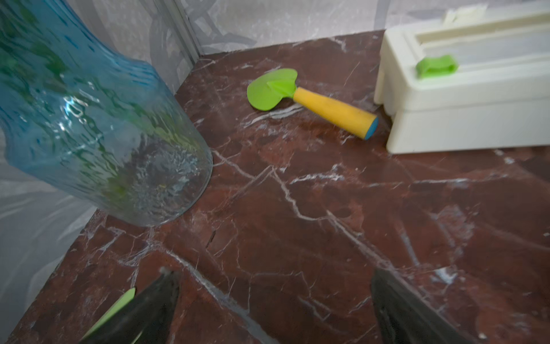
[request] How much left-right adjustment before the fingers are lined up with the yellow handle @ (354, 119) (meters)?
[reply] right by 0.085 m
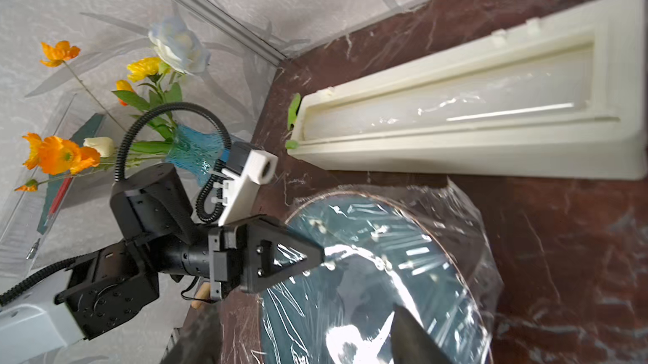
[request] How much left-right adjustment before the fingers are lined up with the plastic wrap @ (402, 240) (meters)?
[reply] right by 0.076 m
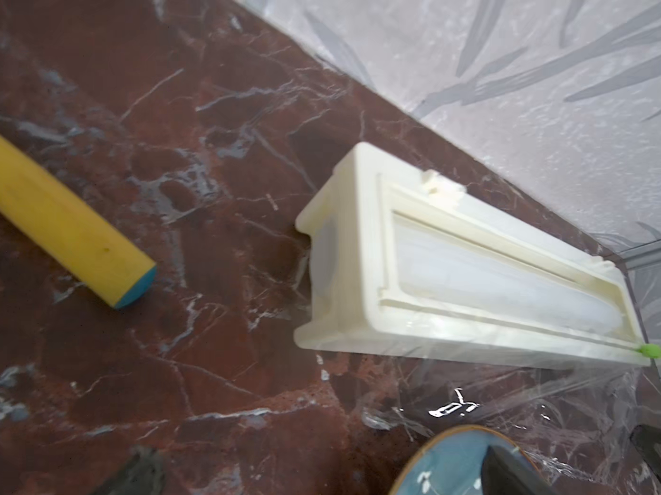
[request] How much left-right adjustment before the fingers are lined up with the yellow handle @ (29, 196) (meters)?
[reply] left by 0.113 m
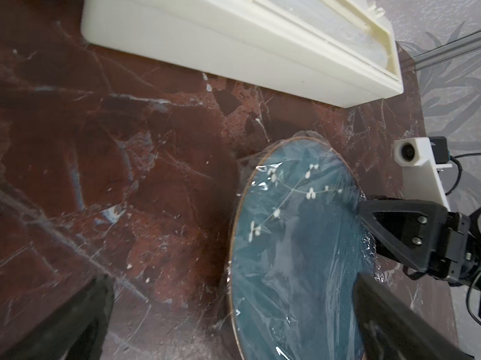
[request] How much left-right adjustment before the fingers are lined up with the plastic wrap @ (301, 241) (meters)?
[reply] right by 0.065 m
